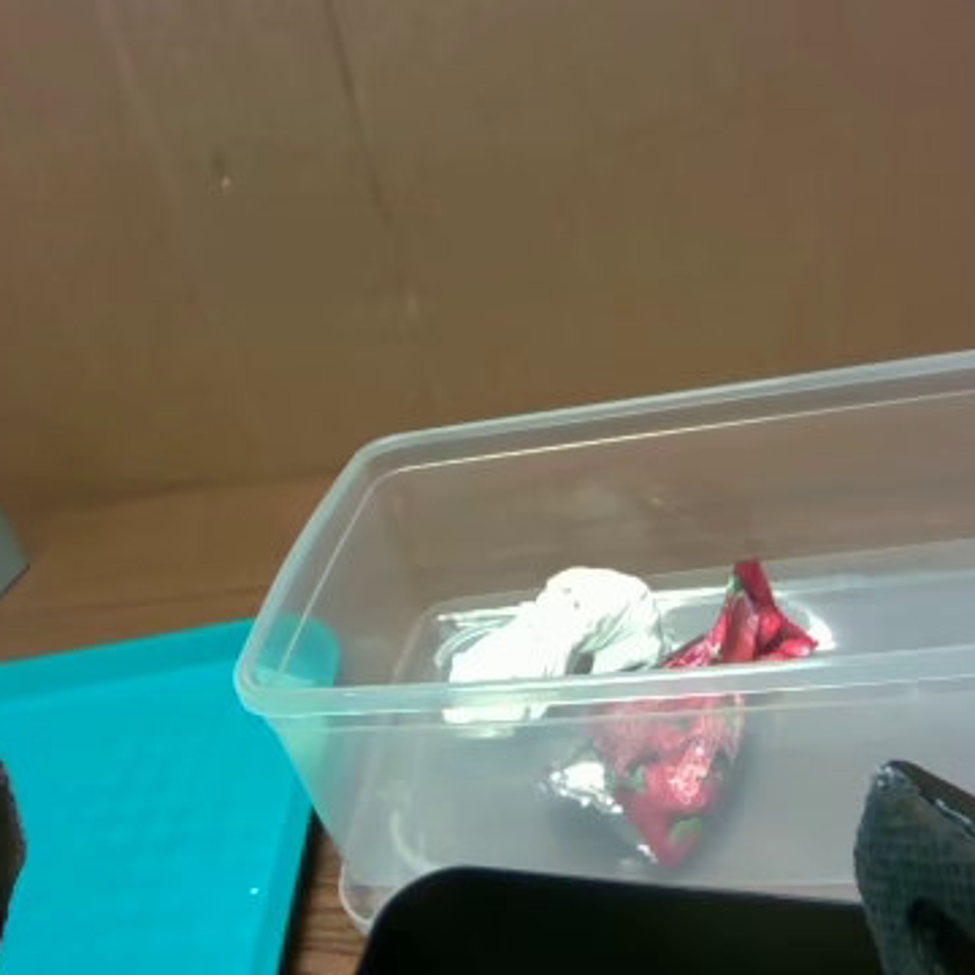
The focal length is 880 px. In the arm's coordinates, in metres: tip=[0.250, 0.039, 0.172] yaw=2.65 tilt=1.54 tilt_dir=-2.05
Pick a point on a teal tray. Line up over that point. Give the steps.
Teal tray: at (161, 800)
Going straight down, the gripper lands: below the picture
Error right in the picture: about -0.170 m
Error up in the picture: about 0.214 m
Picture right, in the arm's axes = (cos(yaw), sin(yaw)) = (cos(2.65), sin(2.65)) = (-0.882, 0.472)
Picture up, in the arm's axes = (-sin(yaw), cos(yaw)) = (-0.472, -0.882)
Move = error right * picture right + error up * picture up = -0.170 * (-0.882, 0.472) + 0.214 * (-0.472, -0.882) = (0.049, -0.269) m
Goal = tip + move = (0.250, 0.039) + (0.049, -0.269) = (0.299, -0.230) m
Length of the move = sqrt(0.049^2 + (-0.269)^2) = 0.273 m
Already lined up (within 0.02 m)? 0.273 >= 0.02, so no
